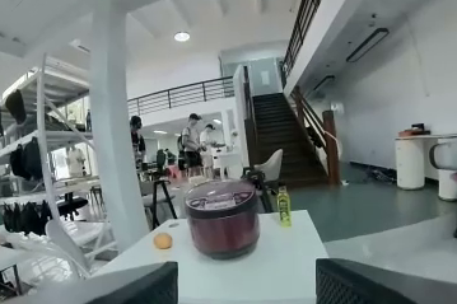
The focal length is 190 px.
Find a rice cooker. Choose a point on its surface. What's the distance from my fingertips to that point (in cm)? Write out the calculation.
Where the fingertips would meet: at (256, 256), depth ≈ 11.0 cm
Rice cooker: at (222, 218), depth ≈ 52.6 cm
Ahead = object depth - fingertip depth = 52.6 - 11.0 = 41.6 cm
Right of the fingertips ≈ -6.9 cm
Down from the fingertips ≈ 8.7 cm
Straight-line distance = √(ahead² + right² + down²) = √(41.6² + (-6.9)² + 8.7²) = 43.1 cm
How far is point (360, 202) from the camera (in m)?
2.099
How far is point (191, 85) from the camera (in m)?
6.504
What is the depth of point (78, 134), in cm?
120.2
